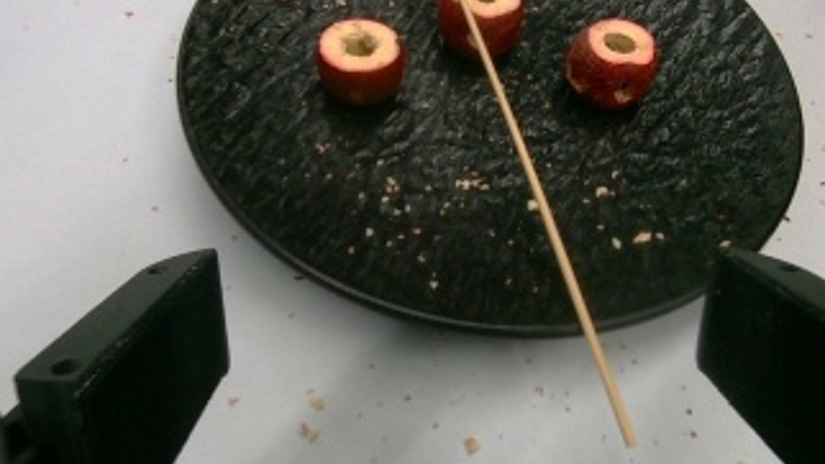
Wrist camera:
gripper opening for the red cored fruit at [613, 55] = 2.8 centimetres
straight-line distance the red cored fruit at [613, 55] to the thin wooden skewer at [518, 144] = 4.3 centimetres
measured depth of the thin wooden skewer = 18.5 centimetres
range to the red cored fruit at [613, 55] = 18.3 centimetres
